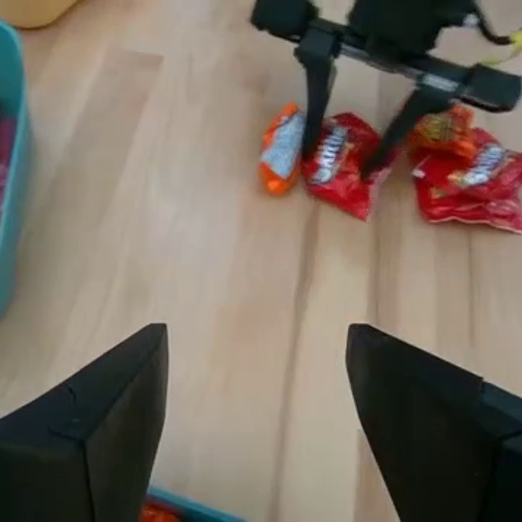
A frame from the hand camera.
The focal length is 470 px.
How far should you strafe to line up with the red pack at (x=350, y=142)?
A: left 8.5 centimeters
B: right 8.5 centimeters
B
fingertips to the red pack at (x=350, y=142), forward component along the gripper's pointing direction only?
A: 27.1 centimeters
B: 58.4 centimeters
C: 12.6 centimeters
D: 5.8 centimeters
A
